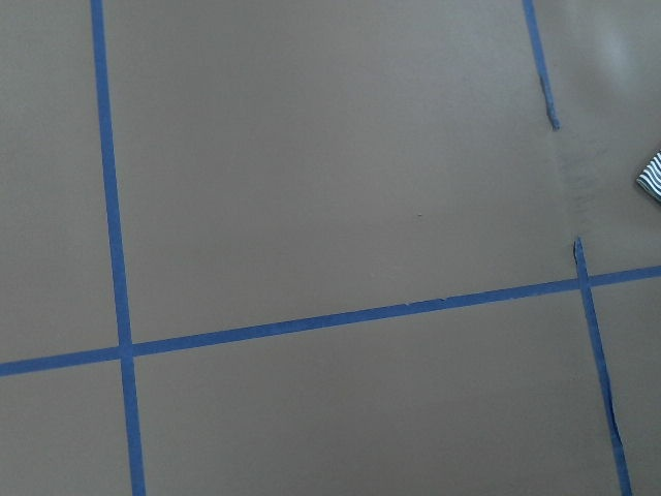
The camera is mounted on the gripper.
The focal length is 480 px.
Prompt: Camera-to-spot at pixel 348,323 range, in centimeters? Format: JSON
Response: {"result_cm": 41}

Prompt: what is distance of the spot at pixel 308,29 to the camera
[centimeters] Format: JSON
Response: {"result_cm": 44}

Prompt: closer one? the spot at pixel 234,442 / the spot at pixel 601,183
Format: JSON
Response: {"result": "spot at pixel 234,442"}

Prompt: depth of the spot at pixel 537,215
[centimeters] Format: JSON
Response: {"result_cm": 44}

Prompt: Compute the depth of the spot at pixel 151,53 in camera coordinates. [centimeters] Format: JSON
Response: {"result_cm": 42}

